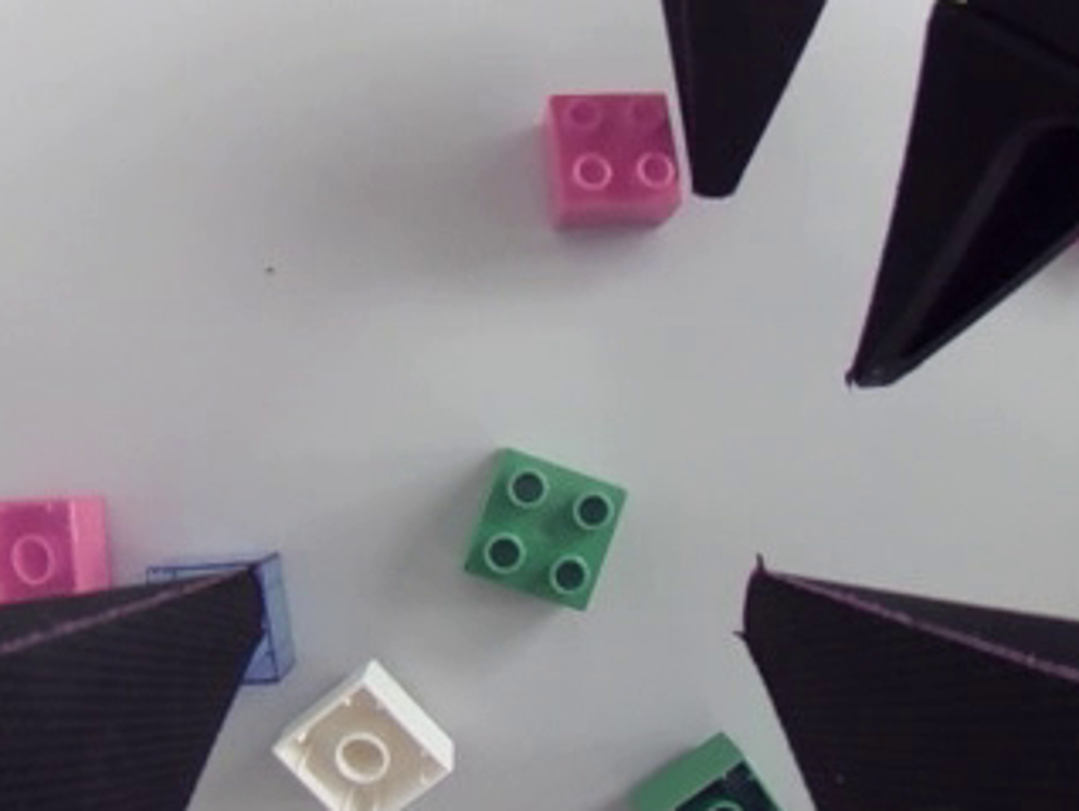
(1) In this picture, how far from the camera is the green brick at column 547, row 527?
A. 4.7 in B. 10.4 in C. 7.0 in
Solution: C
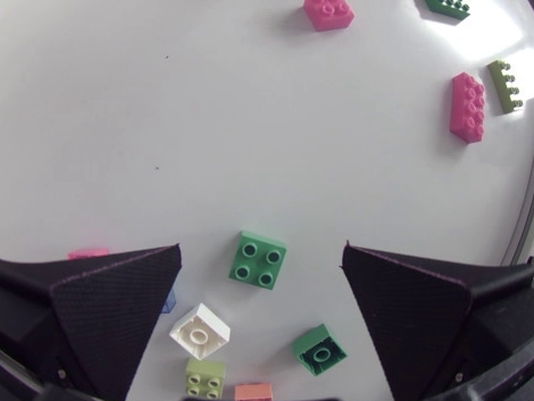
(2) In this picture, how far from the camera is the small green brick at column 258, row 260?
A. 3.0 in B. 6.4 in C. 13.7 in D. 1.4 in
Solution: B
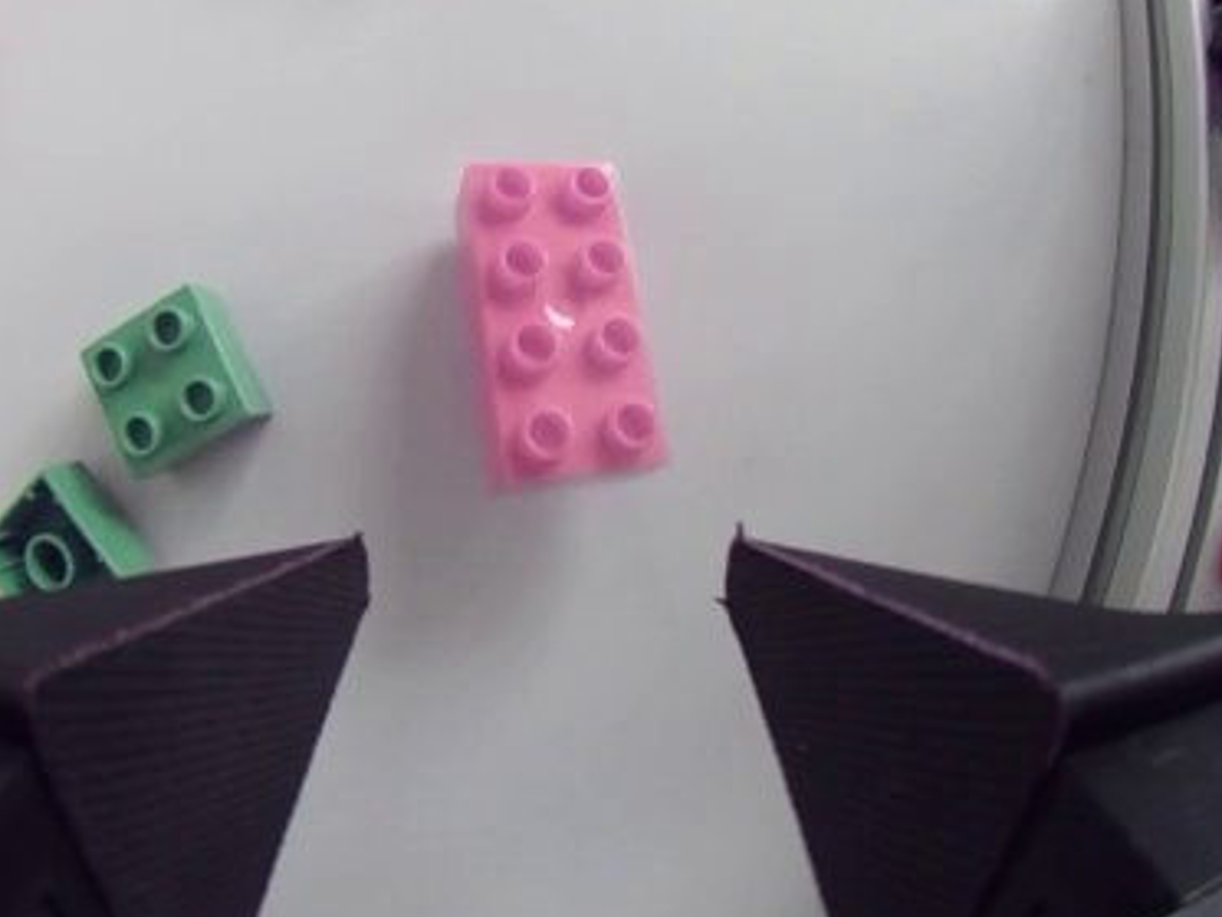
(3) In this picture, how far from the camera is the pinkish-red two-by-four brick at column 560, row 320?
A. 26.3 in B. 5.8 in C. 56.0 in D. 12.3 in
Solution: B
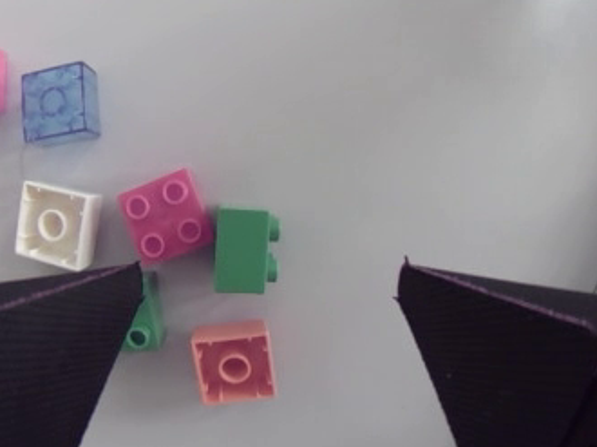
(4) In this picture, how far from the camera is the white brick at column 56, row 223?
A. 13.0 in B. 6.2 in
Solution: B
